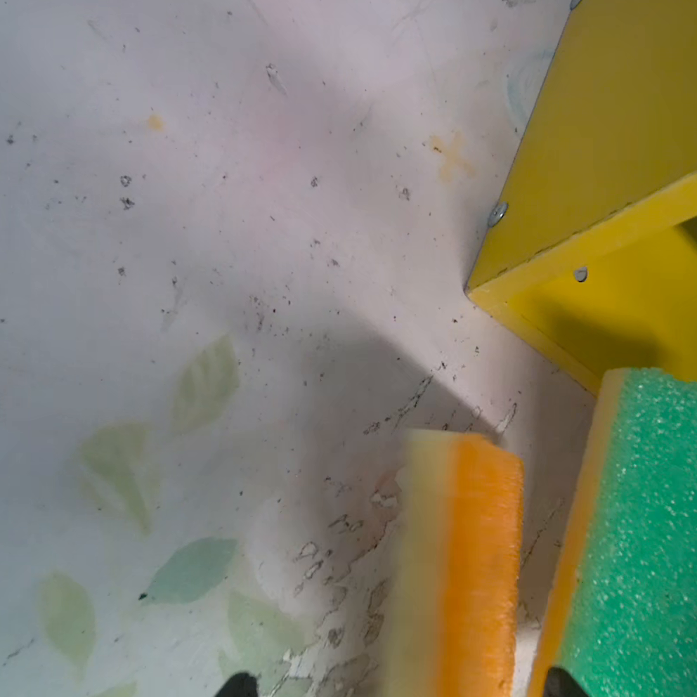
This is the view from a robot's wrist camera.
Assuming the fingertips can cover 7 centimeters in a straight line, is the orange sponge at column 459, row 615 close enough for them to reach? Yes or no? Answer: yes
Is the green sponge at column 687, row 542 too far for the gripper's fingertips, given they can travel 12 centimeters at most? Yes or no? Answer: no
